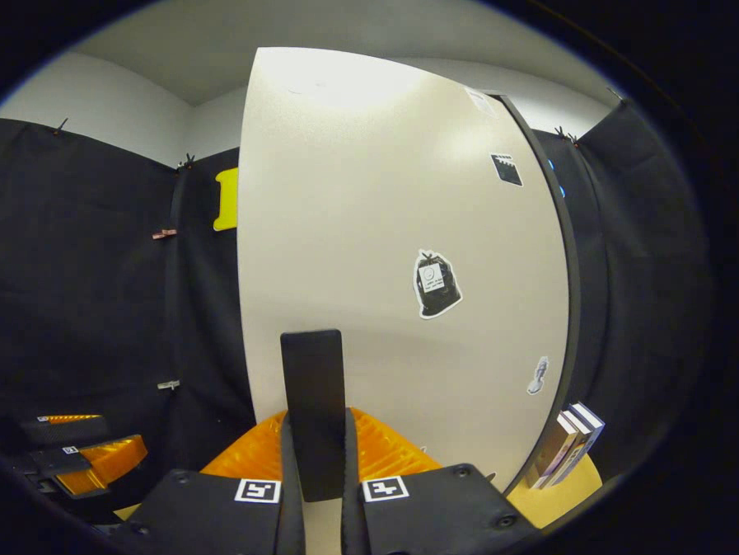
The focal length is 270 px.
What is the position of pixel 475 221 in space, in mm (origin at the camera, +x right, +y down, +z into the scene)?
(79, -46, 177)

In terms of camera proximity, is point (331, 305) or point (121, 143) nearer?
point (331, 305)

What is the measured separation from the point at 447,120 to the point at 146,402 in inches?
49.31

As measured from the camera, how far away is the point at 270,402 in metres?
0.147

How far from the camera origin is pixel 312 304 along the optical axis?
16.0cm

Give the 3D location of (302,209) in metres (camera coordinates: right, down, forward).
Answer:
(-0.043, -0.053, 0.167)

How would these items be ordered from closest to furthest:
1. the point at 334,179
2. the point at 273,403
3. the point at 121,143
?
1. the point at 273,403
2. the point at 334,179
3. the point at 121,143

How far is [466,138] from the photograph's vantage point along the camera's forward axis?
0.186 metres

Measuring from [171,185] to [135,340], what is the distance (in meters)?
0.719

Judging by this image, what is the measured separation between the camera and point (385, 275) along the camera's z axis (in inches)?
6.62

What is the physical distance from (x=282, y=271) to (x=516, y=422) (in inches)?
9.06

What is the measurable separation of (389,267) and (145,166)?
48.08 inches

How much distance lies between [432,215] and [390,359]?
0.370ft

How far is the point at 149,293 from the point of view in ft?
2.307

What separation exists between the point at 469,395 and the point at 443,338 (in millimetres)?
55

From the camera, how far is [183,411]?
2.243 feet

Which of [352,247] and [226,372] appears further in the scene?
[226,372]

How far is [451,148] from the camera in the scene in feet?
0.599

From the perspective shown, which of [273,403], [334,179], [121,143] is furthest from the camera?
[121,143]

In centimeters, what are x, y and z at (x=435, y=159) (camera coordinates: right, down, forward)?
(5.5, -10.1, 18.0)

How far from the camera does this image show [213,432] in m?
0.707

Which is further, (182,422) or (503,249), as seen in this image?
(182,422)

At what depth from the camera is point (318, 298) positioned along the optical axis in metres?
0.161
